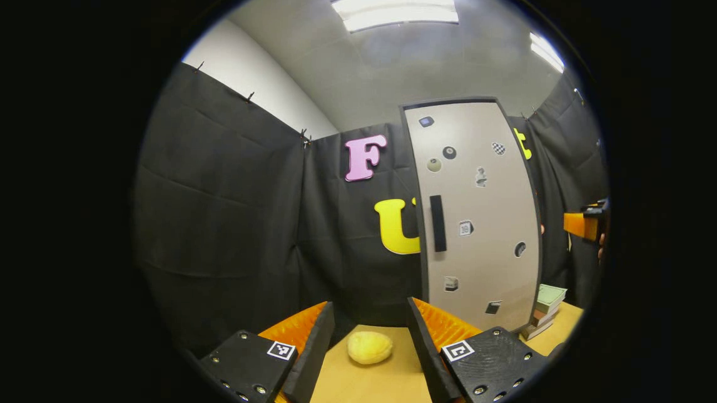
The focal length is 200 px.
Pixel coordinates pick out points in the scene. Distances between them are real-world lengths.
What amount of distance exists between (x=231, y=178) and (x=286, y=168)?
17.90 inches

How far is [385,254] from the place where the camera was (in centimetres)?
93.4

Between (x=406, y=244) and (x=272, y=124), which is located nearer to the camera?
(x=406, y=244)

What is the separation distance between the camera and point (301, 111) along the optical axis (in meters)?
2.15

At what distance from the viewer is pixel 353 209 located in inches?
43.28

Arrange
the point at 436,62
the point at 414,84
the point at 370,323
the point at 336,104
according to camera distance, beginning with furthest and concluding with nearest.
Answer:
1. the point at 336,104
2. the point at 414,84
3. the point at 436,62
4. the point at 370,323

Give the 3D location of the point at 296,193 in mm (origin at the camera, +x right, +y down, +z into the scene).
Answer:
(-432, -63, 1347)

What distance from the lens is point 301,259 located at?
1.14 meters

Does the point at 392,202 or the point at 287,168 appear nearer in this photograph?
the point at 392,202

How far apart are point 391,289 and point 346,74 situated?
8.211 ft

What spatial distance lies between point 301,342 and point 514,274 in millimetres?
541

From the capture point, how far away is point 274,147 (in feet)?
4.06

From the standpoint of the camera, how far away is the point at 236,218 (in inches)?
34.95

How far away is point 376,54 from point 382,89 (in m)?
0.64

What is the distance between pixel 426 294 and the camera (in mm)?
437

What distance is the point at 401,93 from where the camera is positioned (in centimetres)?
222.9

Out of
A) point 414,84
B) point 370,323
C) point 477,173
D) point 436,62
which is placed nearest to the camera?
point 477,173

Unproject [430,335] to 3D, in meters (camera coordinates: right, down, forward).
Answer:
(0.040, 0.086, 0.082)

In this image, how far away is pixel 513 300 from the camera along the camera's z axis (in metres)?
0.35

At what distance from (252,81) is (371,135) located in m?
1.36

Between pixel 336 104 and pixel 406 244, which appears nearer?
pixel 406 244

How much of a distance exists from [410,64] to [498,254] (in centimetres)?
234.0

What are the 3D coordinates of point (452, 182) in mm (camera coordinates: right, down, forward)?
(257, -61, 501)
